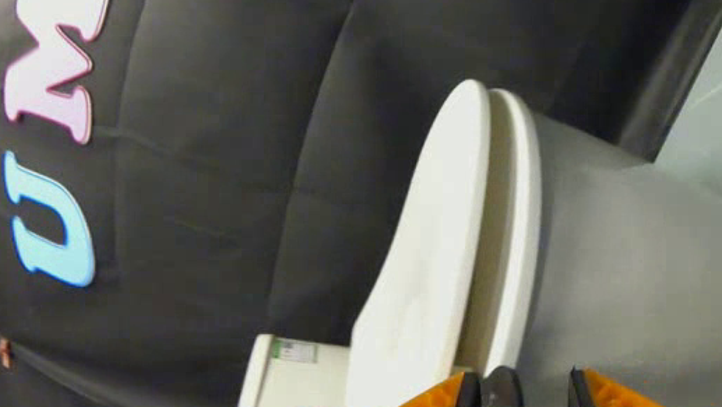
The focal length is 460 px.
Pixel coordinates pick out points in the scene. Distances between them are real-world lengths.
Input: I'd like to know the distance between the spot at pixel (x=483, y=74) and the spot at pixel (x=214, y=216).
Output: About 544 millimeters apart.
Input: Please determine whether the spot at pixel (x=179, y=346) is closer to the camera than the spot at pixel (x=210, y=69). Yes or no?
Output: No
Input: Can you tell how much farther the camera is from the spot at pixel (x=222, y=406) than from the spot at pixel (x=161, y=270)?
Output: The spot at pixel (x=222, y=406) is 179 millimeters farther back.
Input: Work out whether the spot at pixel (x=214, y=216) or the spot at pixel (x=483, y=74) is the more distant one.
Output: The spot at pixel (x=214, y=216), by depth.
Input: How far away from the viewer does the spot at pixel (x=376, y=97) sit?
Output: About 689 millimeters from the camera.
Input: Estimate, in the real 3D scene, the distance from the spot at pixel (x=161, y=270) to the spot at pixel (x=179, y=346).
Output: It's about 232 millimeters.
